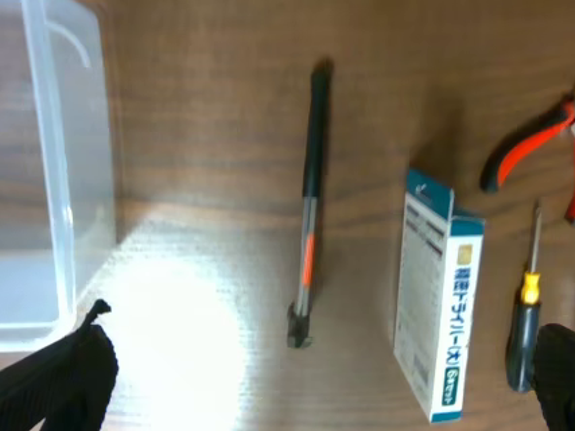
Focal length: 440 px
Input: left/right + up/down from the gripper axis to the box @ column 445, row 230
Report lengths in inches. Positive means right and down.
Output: [2.7, 1.8]
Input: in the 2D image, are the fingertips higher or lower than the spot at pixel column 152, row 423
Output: higher
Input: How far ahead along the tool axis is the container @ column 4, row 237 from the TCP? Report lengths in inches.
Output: 7.4
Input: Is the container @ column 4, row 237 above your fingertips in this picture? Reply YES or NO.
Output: YES
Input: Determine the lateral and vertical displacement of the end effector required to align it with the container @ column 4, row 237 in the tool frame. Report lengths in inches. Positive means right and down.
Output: [-8.6, 3.0]
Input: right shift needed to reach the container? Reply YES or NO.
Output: NO
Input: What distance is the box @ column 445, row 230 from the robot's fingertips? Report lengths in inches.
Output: 6.5
